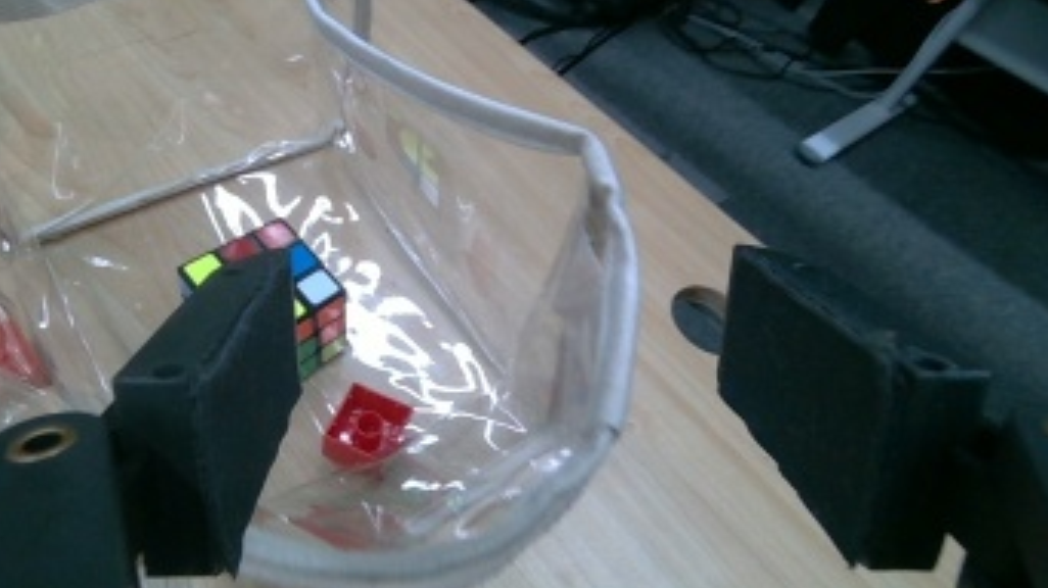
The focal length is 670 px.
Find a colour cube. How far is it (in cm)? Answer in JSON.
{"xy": [320, 295], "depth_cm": 30.0}
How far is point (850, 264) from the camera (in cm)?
142.0
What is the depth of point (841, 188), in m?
1.575
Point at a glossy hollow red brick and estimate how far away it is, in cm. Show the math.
Position in the image: (366, 433)
Edge pixels: (349, 466), (384, 397)
Apparent span = √((384 - 349)² + (466 - 397)²) = 77 px
True span ≈ 3.4 cm
Distance = focal length · true span / apparent span = 670 · 3.4 / 77 = 29.6 cm
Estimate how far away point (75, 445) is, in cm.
6.1
